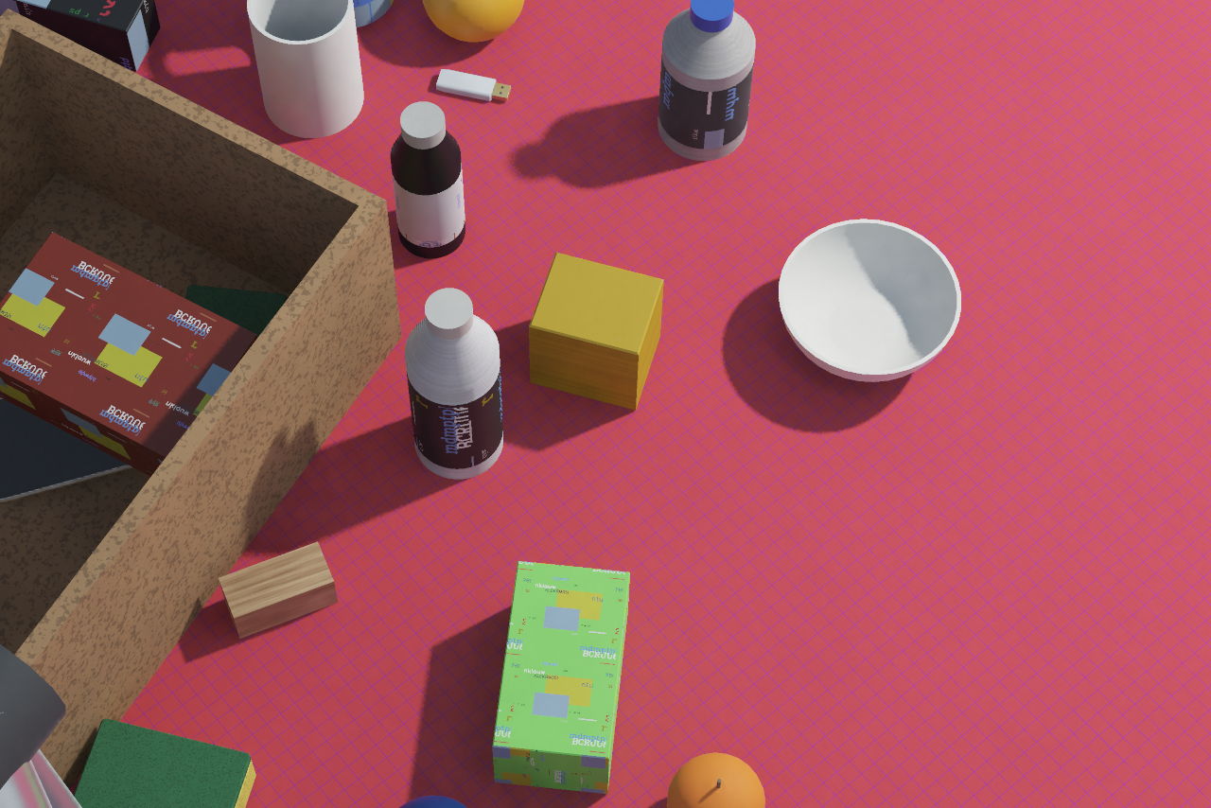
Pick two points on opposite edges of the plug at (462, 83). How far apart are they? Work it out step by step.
Actual size ≈ 5.4 cm
Opposite edges: (438, 79), (509, 93)
Size in the image = sqrt((509 - 438)^2 + (93 - 79)^2) = 72 px
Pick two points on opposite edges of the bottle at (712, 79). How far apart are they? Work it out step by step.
Actual size ≈ 6.4 cm
Opposite edges: (661, 77), (751, 82)
Size in the image = sqrt((751 - 661)^2 + (82 - 77)^2) = 90 px
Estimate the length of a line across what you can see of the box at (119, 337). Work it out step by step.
Actual size ≈ 11.2 cm
Opposite edges: (69, 432), (149, 281)
Size in the image = sqrt((149 - 69)^2 + (432 - 281)^2) = 171 px
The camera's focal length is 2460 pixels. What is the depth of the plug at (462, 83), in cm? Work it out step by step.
Distance = focal length * actual size / size in the image = 2460 * 5.4 / 72 = 184.5 cm
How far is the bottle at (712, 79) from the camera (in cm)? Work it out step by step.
Distance = focal length * actual size / size in the image = 2460 * 6.4 / 90 = 174.9 cm
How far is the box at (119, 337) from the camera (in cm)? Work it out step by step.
Distance = focal length * actual size / size in the image = 2460 * 11.2 / 171 = 161.1 cm
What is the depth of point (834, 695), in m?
1.592
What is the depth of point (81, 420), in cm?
157.9
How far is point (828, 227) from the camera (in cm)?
171.4
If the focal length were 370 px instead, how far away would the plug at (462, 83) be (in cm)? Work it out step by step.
Distance = focal length * actual size / size in the image = 370 * 5.4 / 72 = 27.8 cm
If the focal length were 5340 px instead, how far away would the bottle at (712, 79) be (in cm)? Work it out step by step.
Distance = focal length * actual size / size in the image = 5340 * 6.4 / 90 = 379.7 cm
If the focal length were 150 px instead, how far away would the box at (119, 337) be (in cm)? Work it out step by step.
Distance = focal length * actual size / size in the image = 150 * 11.2 / 171 = 9.8 cm
